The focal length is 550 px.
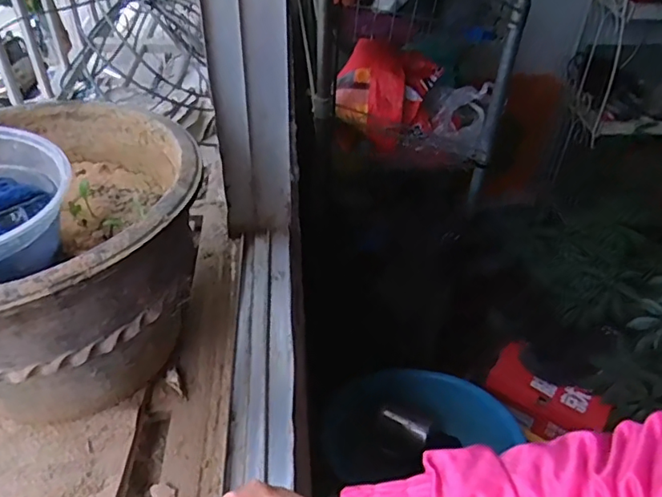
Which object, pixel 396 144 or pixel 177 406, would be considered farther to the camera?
pixel 396 144

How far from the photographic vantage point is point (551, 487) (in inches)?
12.34

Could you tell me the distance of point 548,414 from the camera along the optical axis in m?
1.214

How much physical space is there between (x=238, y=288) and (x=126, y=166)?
18.4cm

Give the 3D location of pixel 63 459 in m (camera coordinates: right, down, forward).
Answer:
(-0.230, 0.182, 0.474)

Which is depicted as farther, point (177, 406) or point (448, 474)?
point (177, 406)

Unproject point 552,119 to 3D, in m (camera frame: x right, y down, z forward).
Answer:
(0.677, -0.395, 1.684)

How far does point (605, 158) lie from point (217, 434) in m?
1.412

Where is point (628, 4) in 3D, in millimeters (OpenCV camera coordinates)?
(681, -558, 1261)

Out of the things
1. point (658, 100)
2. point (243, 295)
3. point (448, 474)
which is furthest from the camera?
point (658, 100)

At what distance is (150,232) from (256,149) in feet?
0.853

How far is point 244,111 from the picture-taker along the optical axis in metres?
0.604

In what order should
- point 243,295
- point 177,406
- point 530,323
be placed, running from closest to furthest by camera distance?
point 177,406, point 243,295, point 530,323

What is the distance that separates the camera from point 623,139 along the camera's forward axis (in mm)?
1505

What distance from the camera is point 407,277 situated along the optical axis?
116.3 centimetres

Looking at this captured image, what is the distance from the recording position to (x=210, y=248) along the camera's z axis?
69.4cm

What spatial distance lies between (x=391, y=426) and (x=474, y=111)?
631mm

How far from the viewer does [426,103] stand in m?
1.024

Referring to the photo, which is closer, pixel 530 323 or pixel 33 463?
pixel 33 463

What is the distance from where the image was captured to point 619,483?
0.965 ft

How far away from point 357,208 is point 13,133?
702 millimetres

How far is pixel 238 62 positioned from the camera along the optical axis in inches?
22.35
